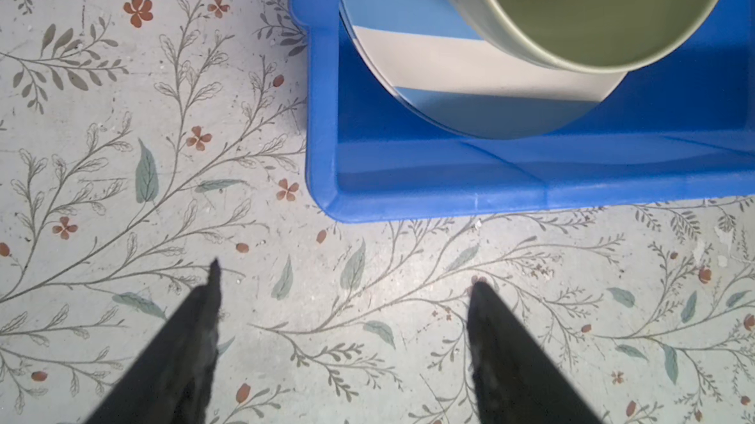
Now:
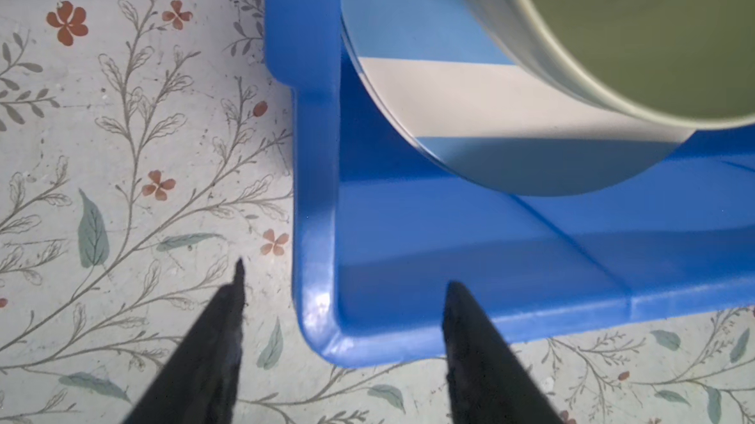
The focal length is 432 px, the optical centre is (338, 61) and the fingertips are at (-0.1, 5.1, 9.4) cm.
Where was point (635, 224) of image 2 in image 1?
[564, 159]
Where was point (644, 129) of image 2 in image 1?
[572, 89]
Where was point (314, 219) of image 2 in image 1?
[322, 122]
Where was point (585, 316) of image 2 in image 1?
[511, 200]
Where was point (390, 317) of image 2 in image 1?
[376, 188]
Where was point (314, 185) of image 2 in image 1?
[321, 97]
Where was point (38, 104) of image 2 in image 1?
[113, 71]
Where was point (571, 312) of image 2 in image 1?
[500, 197]
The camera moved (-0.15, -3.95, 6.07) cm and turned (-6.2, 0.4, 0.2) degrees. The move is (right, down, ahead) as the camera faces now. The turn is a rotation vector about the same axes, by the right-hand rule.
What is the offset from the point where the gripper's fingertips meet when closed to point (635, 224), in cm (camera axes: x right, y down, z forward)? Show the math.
In image 1: (564, 159)
Lens distortion: small
Without the rotation = (564, 159) rotated by (6.2, -0.4, -0.2) degrees = (556, 110)
Shift in y = 110 − 224 = -114 px
Pixels from centre = 110 − 61 = 49 px
Depth = (focal length × move down − pixels from centre × move ahead) ÷ shift = (432 × (-3.95) − 49 × 6.07) ÷ (-114) = (-1706.4 − 297.43) ÷ (-114) = -2003.83 ÷ (-114) = 17.6 cm
Right of the camera ≈ 12.1 cm
Down from the camera ≈ 6.2 cm
From the fingertips = (right, down, depth) − fingertips = (12.1, 6.2, 17.6) − (-0.1, 5.1, 9.4) = (12.2, 1.1, 8.2) cm
Between the fingers? no
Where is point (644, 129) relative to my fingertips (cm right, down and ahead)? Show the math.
In image 1: (572, 89)
Lens distortion: small
Without the rotation = (572, 89) rotated by (6.2, -0.4, -0.2) degrees = (568, 41)
Shift in y = 41 − 129 = -88 px
Pixels from centre = 41 − 61 = -20 px
Depth = (focal length × move down − pixels from centre × move ahead) ÷ shift = (432 × (-3.95) − (-20) × 6.07) ÷ (-88) = (-1706.4 − (-121.4)) ÷ (-88) = -1585 ÷ (-88) = 18.0 cm
Right of the camera = (x − centre x) × depth ÷ focal length = (644 − 338) × 18.0 ÷ 432 = 12.8 cm
Down from the camera = (y − centre y) × depth ÷ focal length = (129 − 61) × 18.0 ÷ 432 = 2.8 cm
From the fingertips = (right, down, depth) − fingertips = (12.8, 2.8, 18.0) − (-0.1, 5.1, 9.4) = (12.9, -2.3, 8.6) cm
Between the fingers? no
